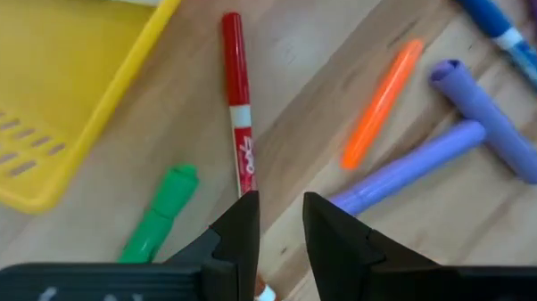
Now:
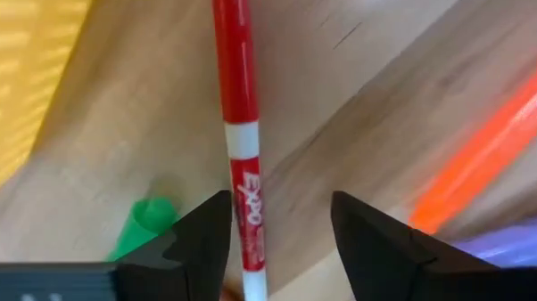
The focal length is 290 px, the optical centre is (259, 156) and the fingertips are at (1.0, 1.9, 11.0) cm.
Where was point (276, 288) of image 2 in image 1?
[264, 231]
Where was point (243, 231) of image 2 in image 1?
[243, 178]
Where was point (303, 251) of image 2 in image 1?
[280, 197]
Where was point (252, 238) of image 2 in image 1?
[249, 183]
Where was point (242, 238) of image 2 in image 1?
[241, 183]
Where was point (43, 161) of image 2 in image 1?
[97, 148]
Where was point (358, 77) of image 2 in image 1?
[298, 84]
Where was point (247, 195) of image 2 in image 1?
[245, 152]
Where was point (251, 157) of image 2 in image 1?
[247, 126]
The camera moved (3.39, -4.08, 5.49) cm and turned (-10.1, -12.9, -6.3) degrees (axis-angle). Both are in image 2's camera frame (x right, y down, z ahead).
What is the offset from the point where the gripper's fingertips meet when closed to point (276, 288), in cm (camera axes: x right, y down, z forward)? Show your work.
In image 1: (264, 231)
Lens distortion: small
Corrected for the turn = (264, 231) rotated by (10.1, 12.9, 6.3) degrees = (324, 183)
Shift in y = 183 - 288 = -105 px
Pixels from centre = 183 - 156 = 27 px
Depth = (focal length * move down - pixels from centre * move ahead) / shift = (290 * (-4.08) - 27 * 5.49) / (-105) = (-1183.2 - 148.23) / (-105) = -1331.43 / (-105) = 12.7 cm
Right of the camera = (x - centre x) * depth / focal length = (276 - 259) * 12.7 / 290 = 0.7 cm
Down from the camera = (y - centre y) * depth / focal length = (288 - 156) * 12.7 / 290 = 5.8 cm
Offset = (right, down, depth) - fingertips = (0.7, 5.8, 12.7) - (1.0, 1.9, 11.0) = (-0.3, 3.9, 1.7) cm
Between the fingers? no
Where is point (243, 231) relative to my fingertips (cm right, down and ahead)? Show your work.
In image 1: (243, 178)
Lens distortion: small
Corrected for the turn = (243, 178) rotated by (10.1, 12.9, 6.3) degrees = (309, 128)
Shift in y = 128 - 231 = -103 px
Pixels from centre = 128 - 156 = -28 px
Depth = (focal length * move down - pixels from centre * move ahead) / shift = (290 * (-4.08) - (-28) * 5.49) / (-103) = (-1183.2 - (-153.72)) / (-103) = -1029.48 / (-103) = 10.0 cm
Right of the camera = (x - centre x) * depth / focal length = (243 - 259) * 10.0 / 290 = -0.6 cm
Down from the camera = (y - centre y) * depth / focal length = (231 - 156) * 10.0 / 290 = 2.6 cm
Offset = (right, down, depth) - fingertips = (-0.6, 2.6, 10.0) - (1.0, 1.9, 11.0) = (-1.6, 0.7, -1.0) cm
Between the fingers? yes
